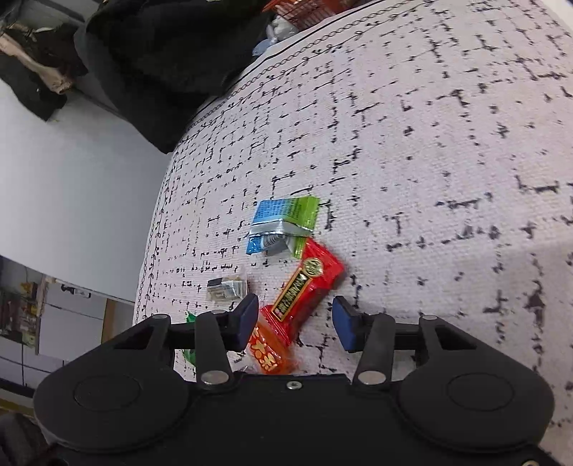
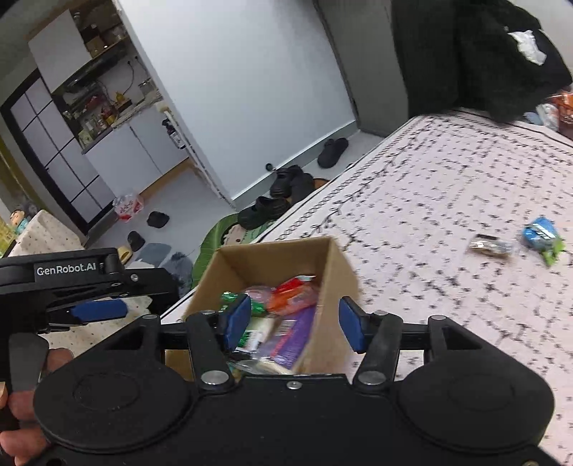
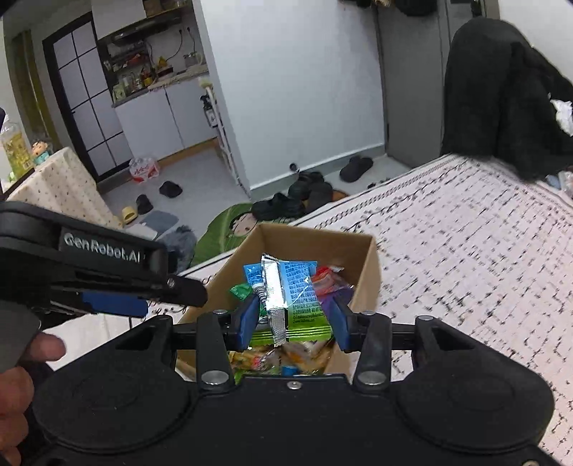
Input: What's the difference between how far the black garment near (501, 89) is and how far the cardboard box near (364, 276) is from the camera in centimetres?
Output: About 13.0 cm
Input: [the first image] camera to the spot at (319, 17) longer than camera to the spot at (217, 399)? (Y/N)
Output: Y
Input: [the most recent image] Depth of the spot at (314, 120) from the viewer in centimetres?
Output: About 133.3 cm
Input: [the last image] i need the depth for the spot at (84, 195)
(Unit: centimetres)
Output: About 55.6 cm
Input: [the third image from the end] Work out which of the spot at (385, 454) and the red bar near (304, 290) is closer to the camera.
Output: The spot at (385, 454)
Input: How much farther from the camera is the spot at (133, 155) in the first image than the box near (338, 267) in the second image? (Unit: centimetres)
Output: 99.1 cm
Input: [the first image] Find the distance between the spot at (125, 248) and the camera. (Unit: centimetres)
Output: About 118.1 cm
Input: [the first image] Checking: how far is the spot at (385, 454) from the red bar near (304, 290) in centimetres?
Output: About 13.3 cm
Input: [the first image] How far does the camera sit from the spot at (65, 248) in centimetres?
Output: About 92.3 cm
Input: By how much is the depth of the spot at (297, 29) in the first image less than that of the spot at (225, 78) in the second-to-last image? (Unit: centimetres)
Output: 72.5 cm
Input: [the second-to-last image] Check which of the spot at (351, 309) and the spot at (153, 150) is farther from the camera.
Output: The spot at (153, 150)
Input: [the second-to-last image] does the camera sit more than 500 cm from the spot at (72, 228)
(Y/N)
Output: N
